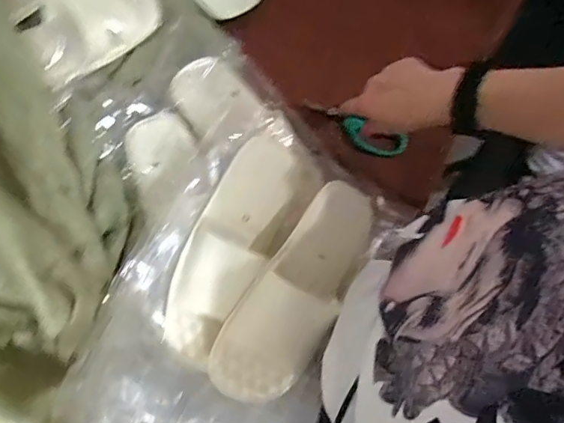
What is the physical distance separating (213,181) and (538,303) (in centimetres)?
36.8

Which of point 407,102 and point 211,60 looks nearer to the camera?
point 407,102

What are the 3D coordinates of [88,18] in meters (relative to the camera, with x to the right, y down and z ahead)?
(-0.257, -0.252, 0.645)

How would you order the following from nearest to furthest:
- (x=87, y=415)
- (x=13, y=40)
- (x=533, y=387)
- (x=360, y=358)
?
(x=533, y=387), (x=360, y=358), (x=87, y=415), (x=13, y=40)

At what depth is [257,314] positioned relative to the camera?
20.31 inches

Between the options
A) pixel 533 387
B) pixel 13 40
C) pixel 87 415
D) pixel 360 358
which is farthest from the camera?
pixel 13 40

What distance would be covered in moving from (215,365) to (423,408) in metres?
0.31

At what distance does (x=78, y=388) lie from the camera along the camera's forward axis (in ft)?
1.62

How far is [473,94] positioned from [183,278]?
0.34m

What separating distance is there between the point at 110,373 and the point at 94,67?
0.41m

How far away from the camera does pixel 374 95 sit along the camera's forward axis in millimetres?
571

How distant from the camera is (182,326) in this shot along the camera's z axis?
520 millimetres

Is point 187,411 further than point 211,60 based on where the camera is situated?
No

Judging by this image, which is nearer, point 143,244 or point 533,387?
point 533,387

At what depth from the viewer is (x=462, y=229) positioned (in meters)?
0.36

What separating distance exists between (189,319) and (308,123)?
307mm

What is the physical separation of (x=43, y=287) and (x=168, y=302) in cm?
13.6

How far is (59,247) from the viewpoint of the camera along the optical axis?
488 mm

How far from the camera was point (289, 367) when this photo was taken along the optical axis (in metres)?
0.54

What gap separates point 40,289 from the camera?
0.42 m

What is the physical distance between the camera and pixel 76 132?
0.61 meters

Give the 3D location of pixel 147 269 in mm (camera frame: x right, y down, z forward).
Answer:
(-154, 66, 529)

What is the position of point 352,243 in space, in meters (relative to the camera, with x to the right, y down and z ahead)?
(0.080, 0.040, 0.577)
